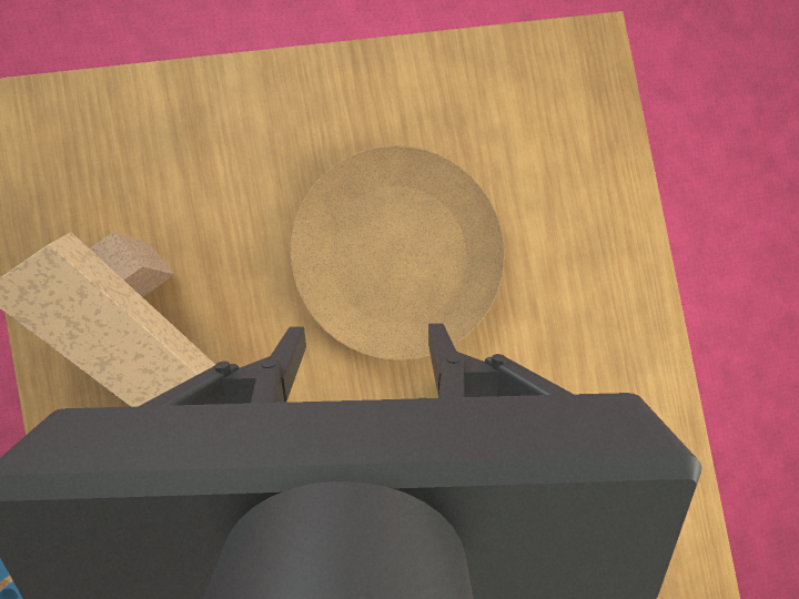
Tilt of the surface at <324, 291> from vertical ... 67 deg
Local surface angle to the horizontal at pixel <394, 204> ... 0 deg
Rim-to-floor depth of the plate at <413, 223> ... 1.5 cm
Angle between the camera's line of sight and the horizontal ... 83 deg
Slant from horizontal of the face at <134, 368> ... 26 deg
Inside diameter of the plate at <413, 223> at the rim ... 19.3 cm
